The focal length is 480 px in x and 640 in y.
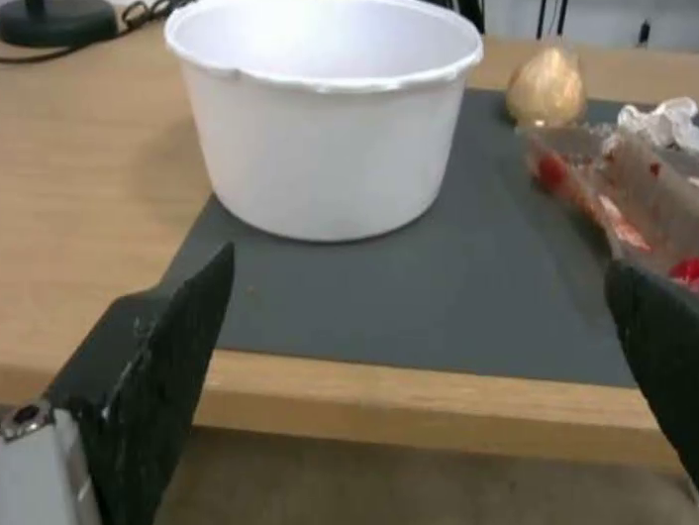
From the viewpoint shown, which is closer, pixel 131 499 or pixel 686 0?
pixel 131 499

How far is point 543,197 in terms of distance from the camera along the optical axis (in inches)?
15.35

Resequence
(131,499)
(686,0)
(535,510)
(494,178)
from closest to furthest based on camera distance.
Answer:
(131,499) → (494,178) → (535,510) → (686,0)

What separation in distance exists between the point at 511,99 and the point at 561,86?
0.163ft

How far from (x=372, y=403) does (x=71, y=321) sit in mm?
179

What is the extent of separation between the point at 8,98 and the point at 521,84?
52.9cm

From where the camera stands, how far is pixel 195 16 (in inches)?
15.03

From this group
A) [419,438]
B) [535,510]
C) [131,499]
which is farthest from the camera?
[535,510]

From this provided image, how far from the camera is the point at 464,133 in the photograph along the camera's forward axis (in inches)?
19.18

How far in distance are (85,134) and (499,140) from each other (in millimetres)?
394

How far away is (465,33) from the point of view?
370mm

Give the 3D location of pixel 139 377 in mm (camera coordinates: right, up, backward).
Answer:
(-36, -15, -84)

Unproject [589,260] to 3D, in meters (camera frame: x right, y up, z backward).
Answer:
(0.167, 0.001, -0.324)

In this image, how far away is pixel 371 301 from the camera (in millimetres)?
298

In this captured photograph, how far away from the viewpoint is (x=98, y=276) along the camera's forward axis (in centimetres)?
31.6

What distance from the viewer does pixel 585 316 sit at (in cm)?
28.4

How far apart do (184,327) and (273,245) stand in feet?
0.790

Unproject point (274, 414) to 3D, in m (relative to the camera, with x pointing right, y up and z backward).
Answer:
(-0.039, -0.061, -0.259)

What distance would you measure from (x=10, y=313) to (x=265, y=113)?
0.174 m

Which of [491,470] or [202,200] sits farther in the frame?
[491,470]

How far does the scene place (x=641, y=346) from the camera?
0.105 meters

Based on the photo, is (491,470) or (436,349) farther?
(491,470)

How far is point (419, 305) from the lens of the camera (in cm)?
29.4
